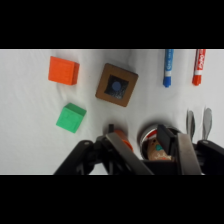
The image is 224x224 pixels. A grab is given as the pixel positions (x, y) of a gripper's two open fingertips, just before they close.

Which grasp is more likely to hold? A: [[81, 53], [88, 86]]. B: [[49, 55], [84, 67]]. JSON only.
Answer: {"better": "B", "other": "slips"}

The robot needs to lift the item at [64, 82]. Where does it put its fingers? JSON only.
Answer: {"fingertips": [[64, 54], [64, 87]]}

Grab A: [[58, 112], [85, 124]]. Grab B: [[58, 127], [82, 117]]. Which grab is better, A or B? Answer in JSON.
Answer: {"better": "A", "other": "finger_hits_object"}

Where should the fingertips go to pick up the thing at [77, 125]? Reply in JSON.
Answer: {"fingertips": [[60, 110], [85, 123]]}

